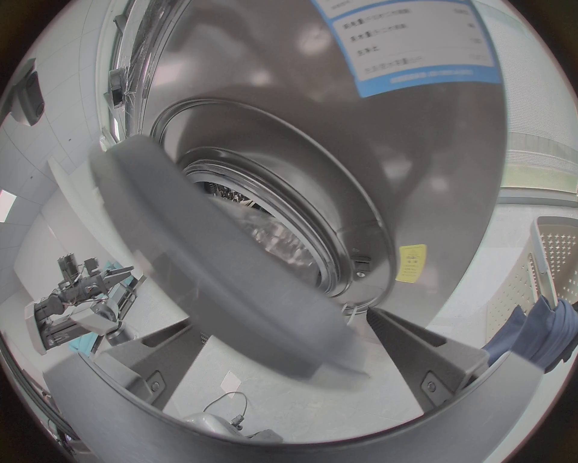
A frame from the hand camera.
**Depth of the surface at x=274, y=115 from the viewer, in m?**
0.073 m

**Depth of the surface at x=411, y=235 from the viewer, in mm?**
83 mm

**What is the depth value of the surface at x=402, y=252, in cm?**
9.6 cm

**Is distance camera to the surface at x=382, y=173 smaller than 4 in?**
yes

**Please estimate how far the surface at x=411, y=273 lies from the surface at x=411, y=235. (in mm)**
44 mm

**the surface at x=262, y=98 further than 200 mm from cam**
no

